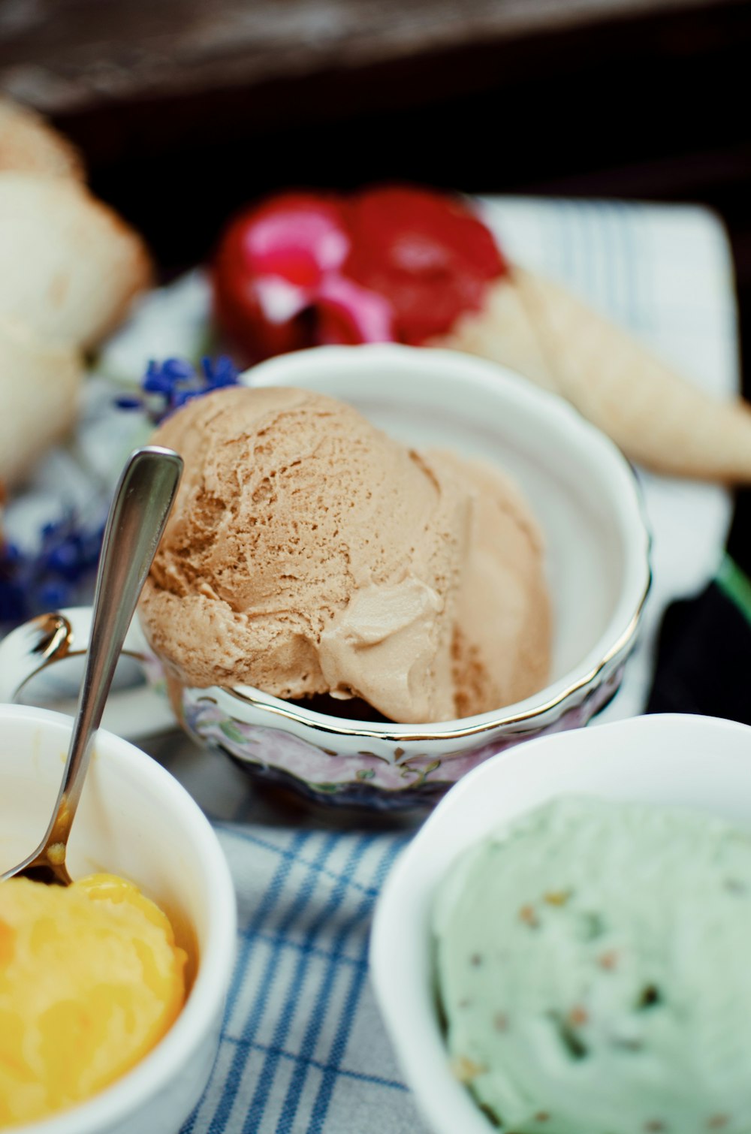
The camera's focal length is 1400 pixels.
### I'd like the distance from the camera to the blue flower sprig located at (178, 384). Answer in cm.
31.7 cm

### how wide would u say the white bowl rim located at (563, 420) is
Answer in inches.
3.8 in

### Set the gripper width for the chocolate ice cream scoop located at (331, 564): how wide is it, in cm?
5.3 cm

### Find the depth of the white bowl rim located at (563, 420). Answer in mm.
308 mm

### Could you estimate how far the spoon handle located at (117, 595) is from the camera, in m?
0.251 m

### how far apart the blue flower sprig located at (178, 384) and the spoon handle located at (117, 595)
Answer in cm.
8.0 cm

